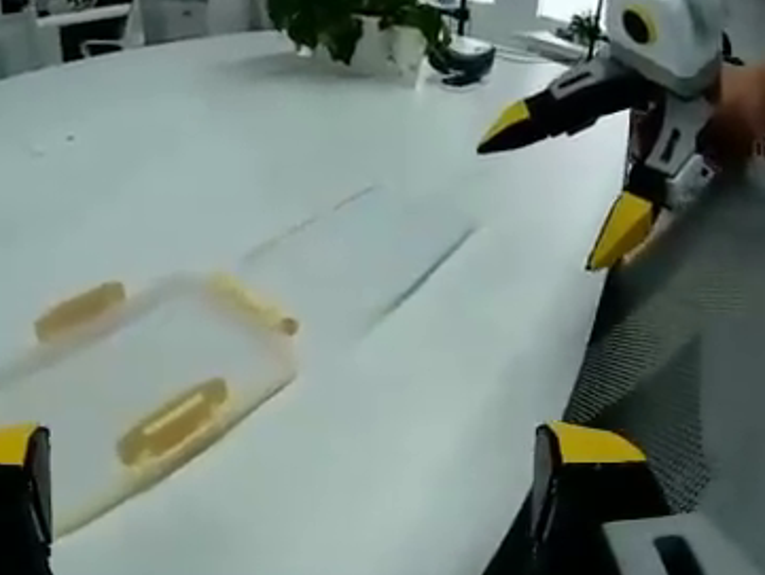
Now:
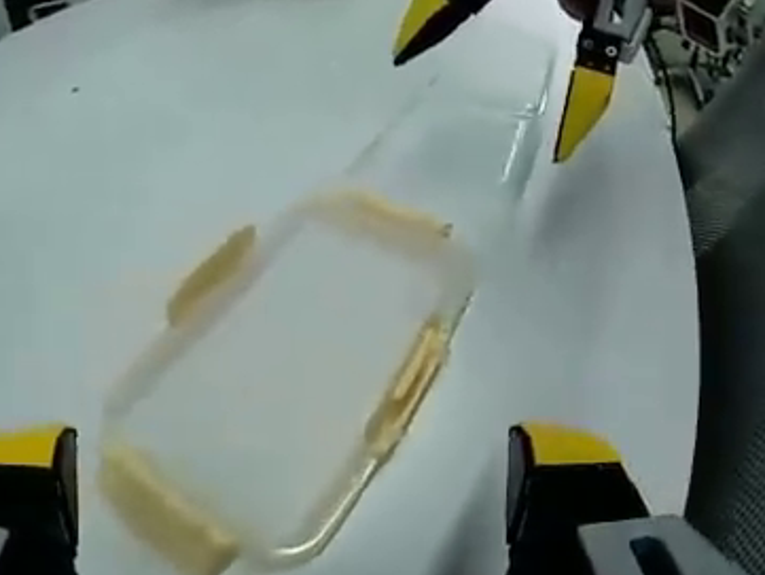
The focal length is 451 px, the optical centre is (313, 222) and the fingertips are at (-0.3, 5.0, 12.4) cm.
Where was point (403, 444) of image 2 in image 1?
[164, 484]
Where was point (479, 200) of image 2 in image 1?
[343, 307]
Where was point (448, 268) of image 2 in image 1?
[277, 358]
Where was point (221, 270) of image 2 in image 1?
[87, 311]
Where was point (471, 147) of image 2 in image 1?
[365, 260]
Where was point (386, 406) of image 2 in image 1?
[137, 436]
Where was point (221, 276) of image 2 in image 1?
[87, 316]
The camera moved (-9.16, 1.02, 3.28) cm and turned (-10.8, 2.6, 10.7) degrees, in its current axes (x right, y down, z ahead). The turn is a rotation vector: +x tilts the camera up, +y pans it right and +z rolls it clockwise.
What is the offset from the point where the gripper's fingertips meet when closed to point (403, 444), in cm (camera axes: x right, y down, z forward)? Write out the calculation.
Match in image 1: (164, 484)
Lens distortion: too large to triangulate
Depth ≈ 15.8 cm
Right of the camera ≈ 3.5 cm
Down from the camera ≈ 8.7 cm
From the fingertips = (right, down, depth) − fingertips = (3.5, 8.7, 15.8) − (-0.3, 5.0, 12.4) = (3.8, 3.7, 3.4) cm
Between the fingers? no
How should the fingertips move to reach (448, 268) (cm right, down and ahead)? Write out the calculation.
Match in image 1: (277, 358)
Lens distortion: small
Without the rotation = (277, 358) rotated by (10.8, -2.6, -10.7) degrees = (275, 276)
Parallax in x = 275 − 448 = -173 px
Pixels from centre = 275 − 313 = -38 px
Depth = (focal length × move right − pixels from centre × move ahead) ÷ parallax = (451 × (-9.16) − (-38) × 3.28) ÷ (-173) = (-4131.16 − (-124.64)) ÷ (-173) = -4006.52 ÷ (-173) = 23.2 cm
Right of the camera ≈ 7.1 cm
Down from the camera ≈ 2.5 cm
From the fingertips = (right, down, depth) − fingertips = (7.1, 2.5, 23.2) − (-0.3, 5.0, 12.4) = (7.4, -2.5, 10.8) cm
Between the fingers? no
